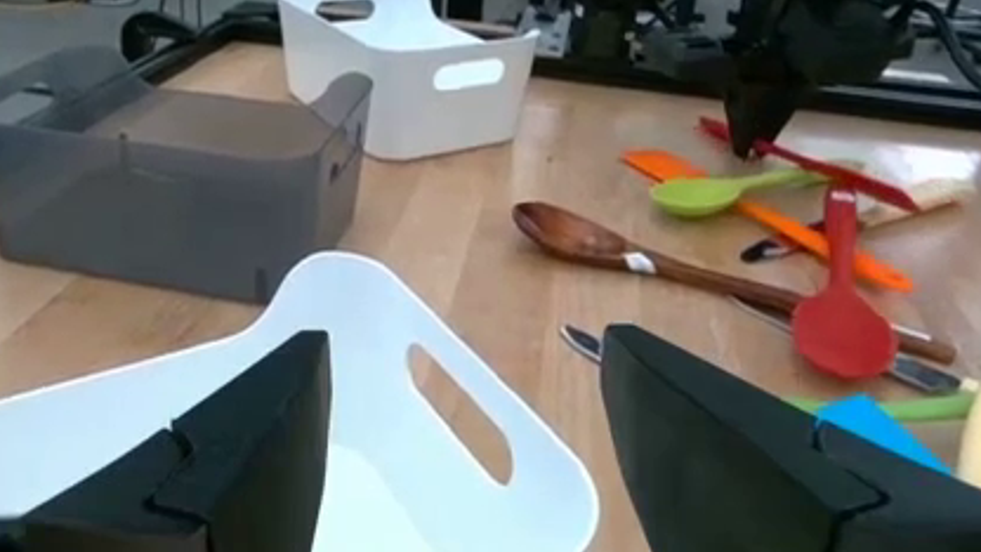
### The red spoon located at x=843, y=333, left of the hand or right of it?
Right for the red spoon located at x=843, y=333.

### How far laterally do the gripper fingers have to travel to be aligned with the yellow spoon located at x=701, y=196 (centimeters)?
My estimate is 18.1 centimeters to the right.

### If the gripper moves 30 centimeters in the direction it points, is it still short of the red spoon located at x=843, y=333, or not? Write 1 for yes and 0 for no.
0

### Figure out whether the wooden spoon located at x=564, y=234 lies left or right of the hand.
Right, judging by the image.

